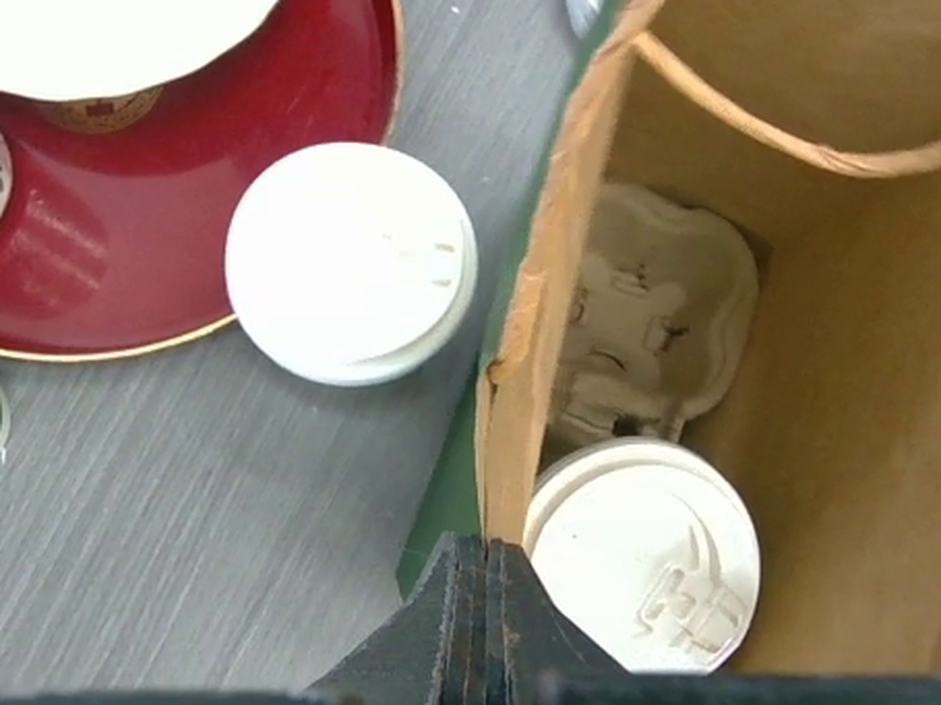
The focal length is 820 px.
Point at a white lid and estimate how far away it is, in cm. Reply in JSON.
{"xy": [644, 550], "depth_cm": 26.1}
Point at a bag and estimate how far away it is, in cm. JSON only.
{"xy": [933, 433], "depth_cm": 24.0}
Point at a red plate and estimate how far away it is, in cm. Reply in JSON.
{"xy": [100, 263], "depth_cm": 38.7}
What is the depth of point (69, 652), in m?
0.378
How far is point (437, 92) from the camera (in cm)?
41.5
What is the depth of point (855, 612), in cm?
25.1
